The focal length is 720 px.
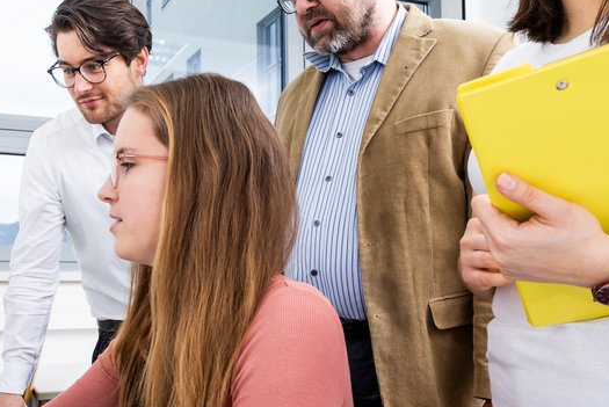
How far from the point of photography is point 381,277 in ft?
4.54

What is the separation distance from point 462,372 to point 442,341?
0.09 metres

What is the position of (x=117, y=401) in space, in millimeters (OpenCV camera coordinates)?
(-262, 277, 958)

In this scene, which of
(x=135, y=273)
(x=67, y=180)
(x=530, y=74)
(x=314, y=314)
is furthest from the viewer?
(x=67, y=180)

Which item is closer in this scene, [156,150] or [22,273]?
[156,150]

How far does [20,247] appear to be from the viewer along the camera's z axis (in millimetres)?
1653

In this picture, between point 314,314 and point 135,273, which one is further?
point 135,273

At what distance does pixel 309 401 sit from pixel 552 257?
0.27 meters

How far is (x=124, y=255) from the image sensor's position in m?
0.92

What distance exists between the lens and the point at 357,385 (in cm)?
139

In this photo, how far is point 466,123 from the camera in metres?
0.70

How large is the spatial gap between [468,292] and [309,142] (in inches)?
18.4

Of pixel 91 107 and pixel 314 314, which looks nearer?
pixel 314 314

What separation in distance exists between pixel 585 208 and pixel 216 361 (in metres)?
0.40

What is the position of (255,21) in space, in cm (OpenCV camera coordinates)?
(-24, -83, 333)

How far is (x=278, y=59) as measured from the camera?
3.35 metres

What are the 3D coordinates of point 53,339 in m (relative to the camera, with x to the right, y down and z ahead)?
(-0.95, 0.51, 2.58)

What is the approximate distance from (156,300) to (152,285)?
28mm

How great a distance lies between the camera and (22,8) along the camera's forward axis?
9.12 ft

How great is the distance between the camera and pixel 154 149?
0.89 metres

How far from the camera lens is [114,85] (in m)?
1.70

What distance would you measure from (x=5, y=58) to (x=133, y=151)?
212 cm

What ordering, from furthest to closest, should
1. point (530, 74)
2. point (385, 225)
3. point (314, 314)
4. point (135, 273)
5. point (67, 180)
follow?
1. point (67, 180)
2. point (385, 225)
3. point (135, 273)
4. point (314, 314)
5. point (530, 74)
